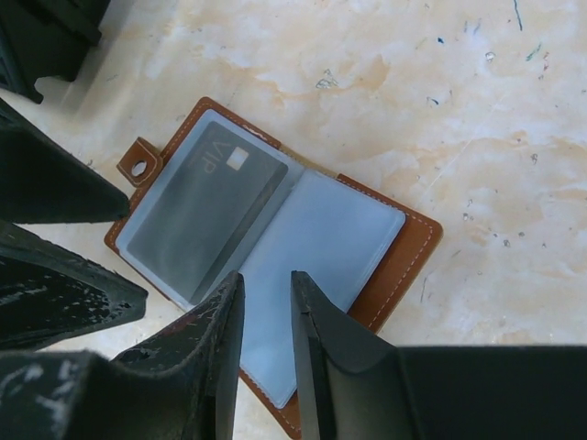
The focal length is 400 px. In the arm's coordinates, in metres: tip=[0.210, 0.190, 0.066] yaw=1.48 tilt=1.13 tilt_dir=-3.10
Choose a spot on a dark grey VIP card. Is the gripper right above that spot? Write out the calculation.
Dark grey VIP card: pixel (228, 176)
Going straight down, the gripper lands at: (287, 284)
Offset right in the picture ≈ -0.033 m
Offset up in the picture ≈ 0.057 m
Picture right, in the arm's axes = (cos(yaw), sin(yaw)) = (cos(1.48), sin(1.48)) = (0.091, 0.996)
Picture up, in the arm's axes = (-sin(yaw), cos(yaw)) = (-0.996, 0.091)
Move = offset right × picture right + offset up × picture up = -0.033 × (0.091, 0.996) + 0.057 × (-0.996, 0.091) = (-0.060, -0.028) m
Target = tip + move = (0.210, 0.190) + (-0.060, -0.028) = (0.150, 0.162) m
Length of the move = √((-0.060)² + (-0.028)²) = 0.066 m
Lined up (within 0.02 m)? 0.066 ≥ 0.02, so no
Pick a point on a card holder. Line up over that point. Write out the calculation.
Card holder: pixel (142, 162)
Going straight down, the gripper lands at: (287, 284)
Offset right in the picture ≈ -0.079 m
Offset up in the picture ≈ 0.065 m
Picture right, in the arm's axes = (cos(yaw), sin(yaw)) = (cos(1.48), sin(1.48)) = (0.091, 0.996)
Picture up, in the arm's axes = (-sin(yaw), cos(yaw)) = (-0.996, 0.091)
Move = offset right × picture right + offset up × picture up = -0.079 × (0.091, 0.996) + 0.065 × (-0.996, 0.091) = (-0.072, -0.073) m
Target = tip + move = (0.210, 0.190) + (-0.072, -0.073) = (0.138, 0.117) m
Length of the move = √((-0.072)² + (-0.073)²) = 0.103 m
Lined up already (within 0.02 m)? 0.103 ≥ 0.02, so no
